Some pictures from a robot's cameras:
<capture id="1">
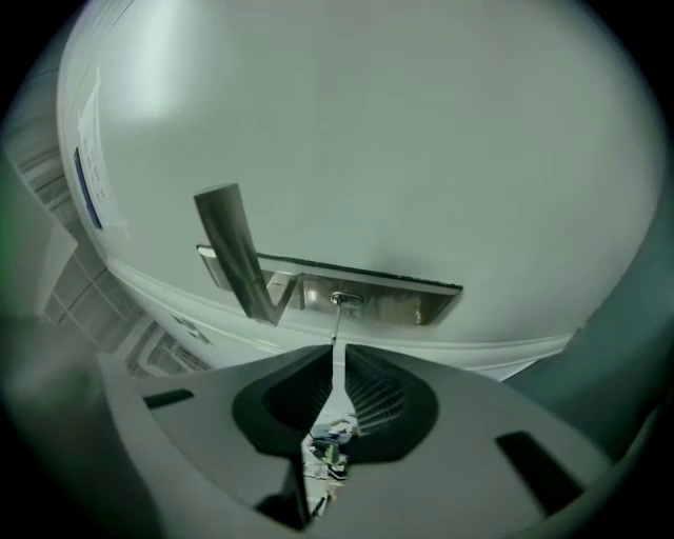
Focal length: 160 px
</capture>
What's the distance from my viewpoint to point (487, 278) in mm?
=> 116
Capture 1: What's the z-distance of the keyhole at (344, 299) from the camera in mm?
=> 157
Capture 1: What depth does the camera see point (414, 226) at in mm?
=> 100
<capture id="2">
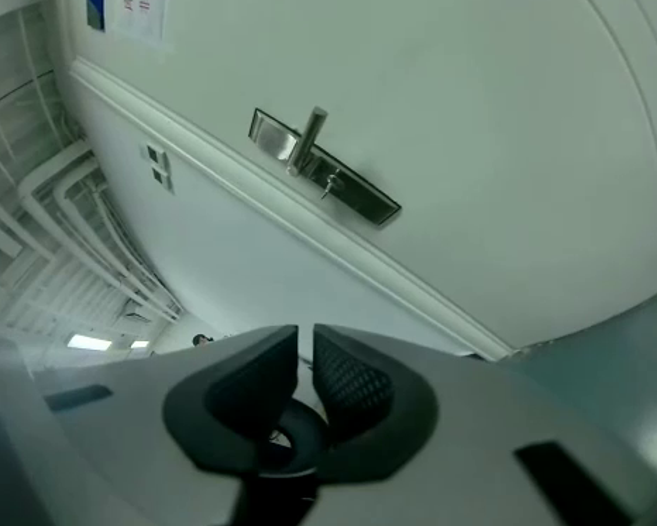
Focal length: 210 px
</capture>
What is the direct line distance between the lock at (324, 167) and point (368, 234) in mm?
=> 188
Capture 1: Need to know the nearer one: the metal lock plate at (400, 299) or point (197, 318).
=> metal lock plate at (400, 299)
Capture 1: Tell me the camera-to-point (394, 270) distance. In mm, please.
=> 126
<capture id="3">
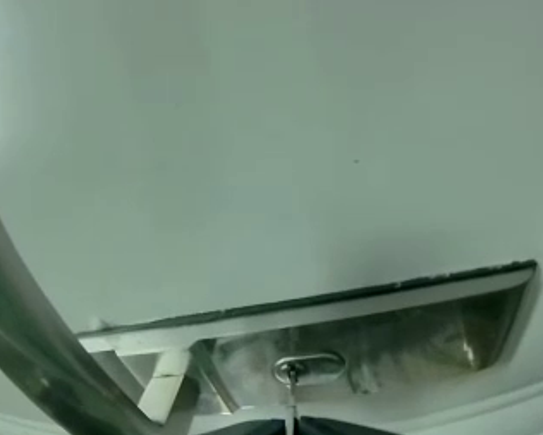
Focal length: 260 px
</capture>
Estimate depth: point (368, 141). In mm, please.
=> 89
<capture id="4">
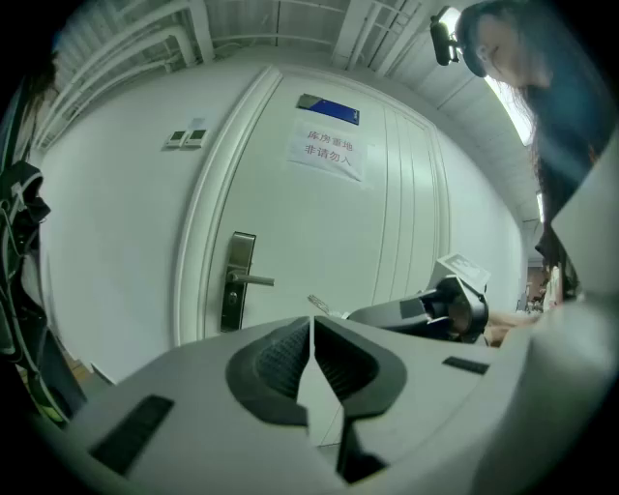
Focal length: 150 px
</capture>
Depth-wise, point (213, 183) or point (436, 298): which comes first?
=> point (436, 298)
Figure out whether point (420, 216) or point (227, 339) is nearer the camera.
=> point (227, 339)
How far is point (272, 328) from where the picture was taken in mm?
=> 84
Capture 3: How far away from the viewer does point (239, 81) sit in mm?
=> 88
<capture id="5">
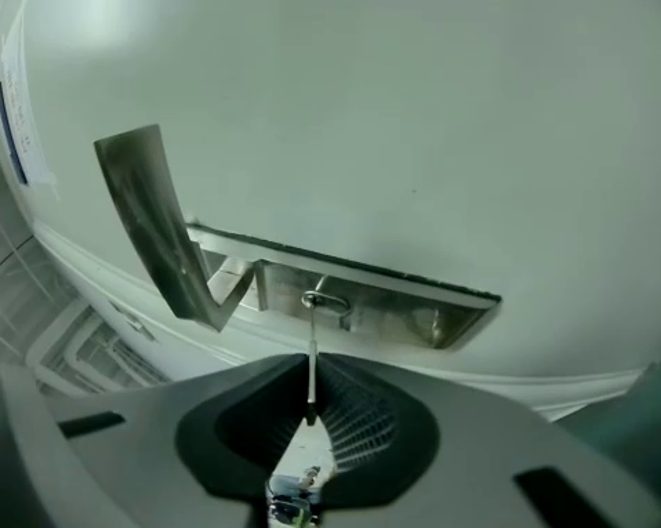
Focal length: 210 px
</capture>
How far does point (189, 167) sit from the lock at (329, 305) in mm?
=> 135
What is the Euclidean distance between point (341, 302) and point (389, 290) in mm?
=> 36
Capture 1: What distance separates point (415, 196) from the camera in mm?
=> 87
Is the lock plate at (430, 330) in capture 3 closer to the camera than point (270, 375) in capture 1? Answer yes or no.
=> no
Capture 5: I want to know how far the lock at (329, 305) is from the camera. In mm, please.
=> 151
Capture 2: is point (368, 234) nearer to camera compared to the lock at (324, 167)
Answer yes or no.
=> no
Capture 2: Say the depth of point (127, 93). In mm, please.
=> 327
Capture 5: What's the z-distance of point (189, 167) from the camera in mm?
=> 109
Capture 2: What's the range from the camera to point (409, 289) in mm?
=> 571
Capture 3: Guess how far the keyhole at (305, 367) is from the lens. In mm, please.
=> 119
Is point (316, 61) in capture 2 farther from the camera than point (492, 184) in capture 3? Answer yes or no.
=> yes
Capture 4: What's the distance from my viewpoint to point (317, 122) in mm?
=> 493
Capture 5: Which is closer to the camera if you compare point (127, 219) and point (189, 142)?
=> point (127, 219)
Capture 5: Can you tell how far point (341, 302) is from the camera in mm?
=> 146
